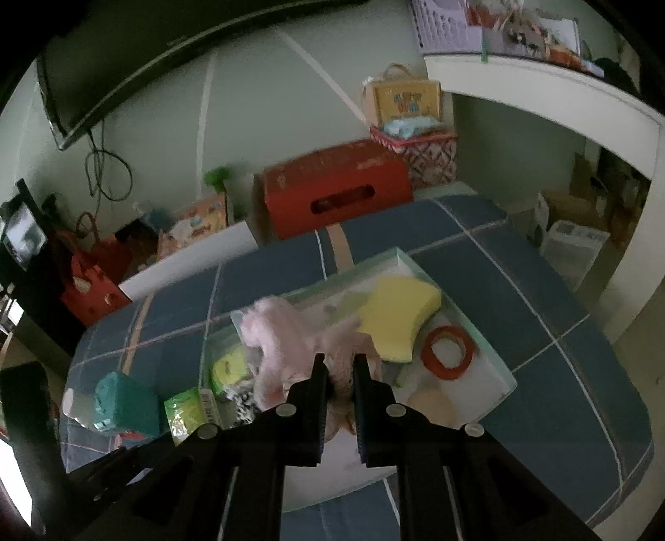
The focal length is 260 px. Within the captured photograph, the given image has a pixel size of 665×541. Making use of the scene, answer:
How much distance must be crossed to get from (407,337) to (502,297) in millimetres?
162

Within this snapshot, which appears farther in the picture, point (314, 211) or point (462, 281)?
point (314, 211)

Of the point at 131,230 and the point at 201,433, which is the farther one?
the point at 131,230

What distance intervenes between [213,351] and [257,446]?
0.953 feet

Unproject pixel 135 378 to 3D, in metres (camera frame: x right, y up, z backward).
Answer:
(-0.348, -0.147, -0.322)

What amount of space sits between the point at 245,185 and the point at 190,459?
79.0 cm

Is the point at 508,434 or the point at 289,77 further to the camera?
the point at 289,77

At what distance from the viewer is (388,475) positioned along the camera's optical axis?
0.19m

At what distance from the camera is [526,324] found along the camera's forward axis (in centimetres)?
24.1

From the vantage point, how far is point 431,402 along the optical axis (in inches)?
8.31

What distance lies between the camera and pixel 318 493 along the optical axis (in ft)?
0.62

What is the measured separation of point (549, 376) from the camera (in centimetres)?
19.4

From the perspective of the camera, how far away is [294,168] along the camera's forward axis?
0.61 metres

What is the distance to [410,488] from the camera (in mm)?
46

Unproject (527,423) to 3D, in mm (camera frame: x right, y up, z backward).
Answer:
(189, -129, -176)

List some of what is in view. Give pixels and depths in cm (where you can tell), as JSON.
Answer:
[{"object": "fluffy pink cloth", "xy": [283, 329], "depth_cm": 21.1}, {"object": "yellow sponge", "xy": [397, 312], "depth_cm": 24.1}, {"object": "red bag", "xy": [89, 283]}, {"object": "orange ring", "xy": [449, 352]}]

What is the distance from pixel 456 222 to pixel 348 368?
1.235 feet

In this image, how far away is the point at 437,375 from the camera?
9.39 inches
